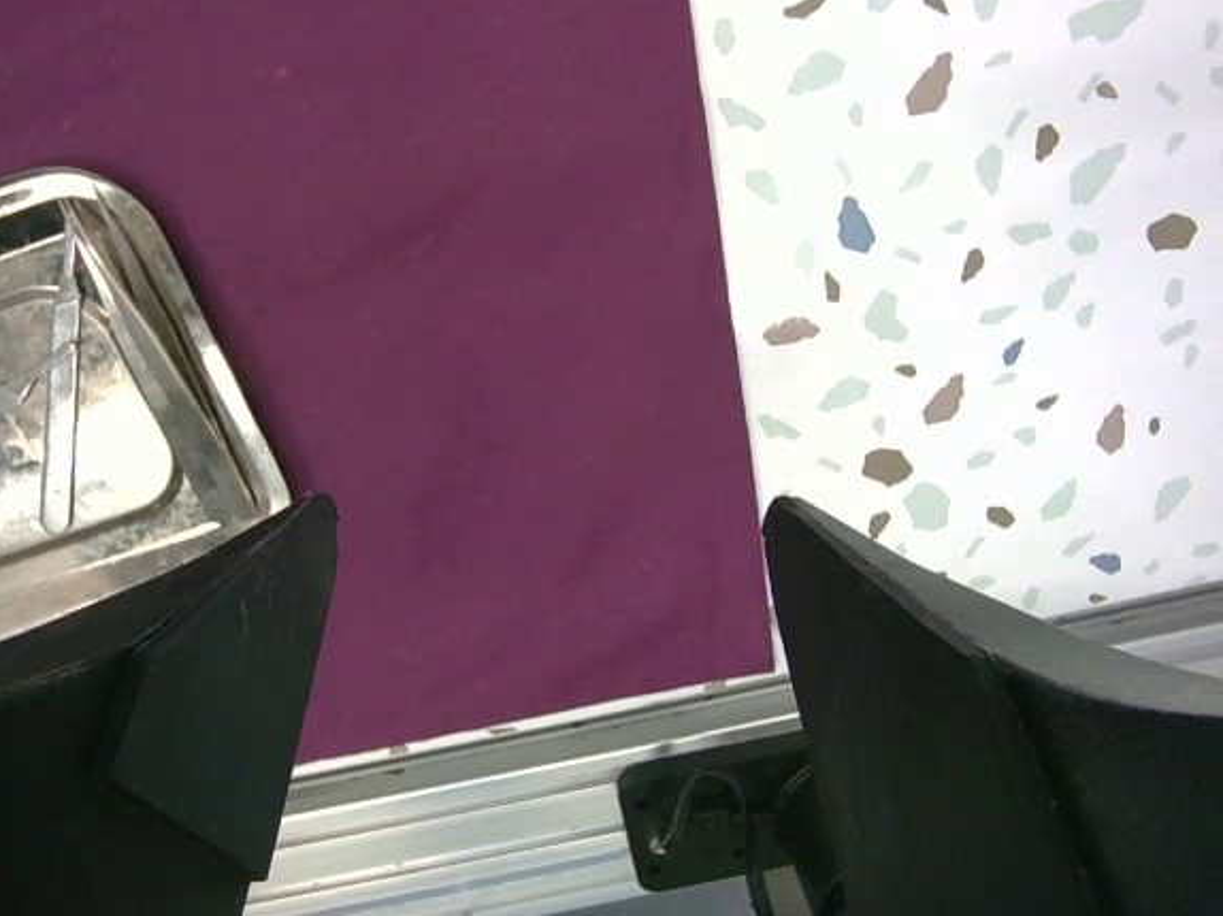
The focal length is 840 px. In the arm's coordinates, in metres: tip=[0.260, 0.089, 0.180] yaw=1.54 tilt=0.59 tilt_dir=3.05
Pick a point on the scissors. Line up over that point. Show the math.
Scissors: at (3, 399)
Going straight down, the gripper lands at: (538, 338)
Offset right in the picture ≈ -0.197 m
Offset up in the picture ≈ -0.019 m
Picture right, in the arm's axes = (cos(yaw), sin(yaw)) = (cos(1.54), sin(1.54)) = (0.031, 1.000)
Picture up, in the arm's axes = (-sin(yaw), cos(yaw)) = (-1.000, 0.031)
Move = offset right × picture right + offset up × picture up = -0.197 × (0.031, 1.000) + (-0.019) × (-1.000, 0.031) = (0.013, -0.198) m
New position = tip + move = (0.260, 0.089) + (0.013, -0.198) = (0.273, -0.109) m
Length of the move = √(0.013² + (-0.198)²) = 0.198 m
Lined up before moving (within 0.02 m)? 0.198 ≥ 0.02, so no
